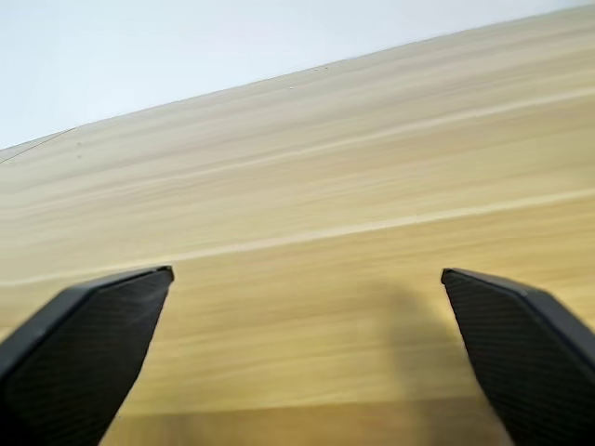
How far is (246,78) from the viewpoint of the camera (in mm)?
493

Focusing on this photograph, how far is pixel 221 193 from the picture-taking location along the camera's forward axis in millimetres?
221

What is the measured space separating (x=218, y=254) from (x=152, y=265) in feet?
0.144

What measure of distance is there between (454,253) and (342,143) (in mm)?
147

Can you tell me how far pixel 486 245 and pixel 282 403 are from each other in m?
0.107

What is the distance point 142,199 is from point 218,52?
35.1cm

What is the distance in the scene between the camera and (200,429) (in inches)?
3.64

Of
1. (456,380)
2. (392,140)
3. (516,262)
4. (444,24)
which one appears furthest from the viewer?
(444,24)

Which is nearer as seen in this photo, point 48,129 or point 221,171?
point 221,171

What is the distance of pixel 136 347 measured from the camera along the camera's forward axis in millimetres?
79

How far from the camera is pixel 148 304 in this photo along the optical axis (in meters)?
0.085

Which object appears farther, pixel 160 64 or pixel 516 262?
pixel 160 64

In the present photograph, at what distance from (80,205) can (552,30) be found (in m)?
0.588

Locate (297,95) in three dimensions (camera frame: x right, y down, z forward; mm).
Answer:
(-6, -200, 391)

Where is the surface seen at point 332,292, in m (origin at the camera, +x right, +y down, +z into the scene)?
(0.014, 0.023, 0.123)

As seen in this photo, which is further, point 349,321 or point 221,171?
point 221,171

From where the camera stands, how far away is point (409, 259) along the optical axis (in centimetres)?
12.8

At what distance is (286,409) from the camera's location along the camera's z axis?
0.093 metres

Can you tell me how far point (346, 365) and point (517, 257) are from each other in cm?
8.4

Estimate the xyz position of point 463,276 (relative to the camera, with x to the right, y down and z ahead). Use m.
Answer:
(0.049, 0.011, 0.085)

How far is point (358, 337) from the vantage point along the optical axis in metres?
0.106

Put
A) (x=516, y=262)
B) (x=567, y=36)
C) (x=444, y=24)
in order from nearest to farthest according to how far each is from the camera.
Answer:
(x=516, y=262) < (x=567, y=36) < (x=444, y=24)

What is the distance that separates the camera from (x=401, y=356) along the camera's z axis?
9.8 centimetres
